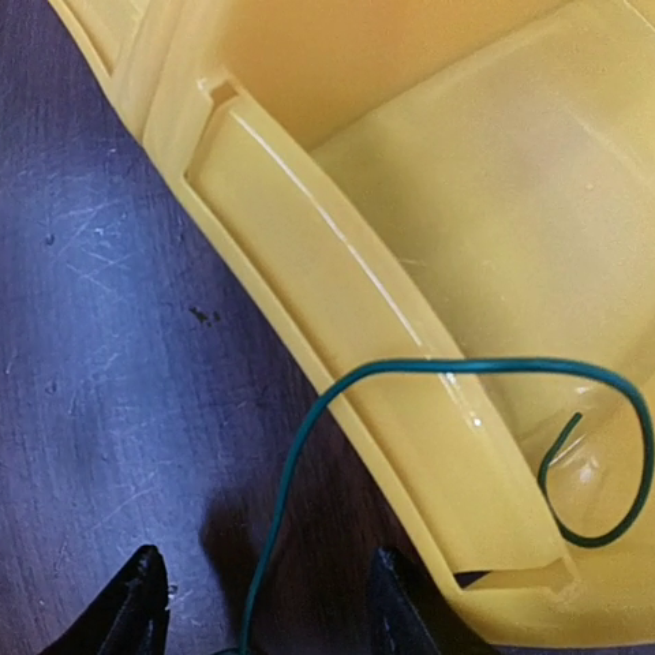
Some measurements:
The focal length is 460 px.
Prompt: What's the hand-relative offset to the yellow bin at pixel column 426, row 178?
A: 3.9cm right; 7.8cm up; 4.8cm forward
B: 3.9cm right; 7.8cm down; 4.8cm forward
C: 3.9cm left; 7.8cm up; 4.8cm forward
D: 3.9cm left; 7.8cm down; 4.8cm forward
Response: A

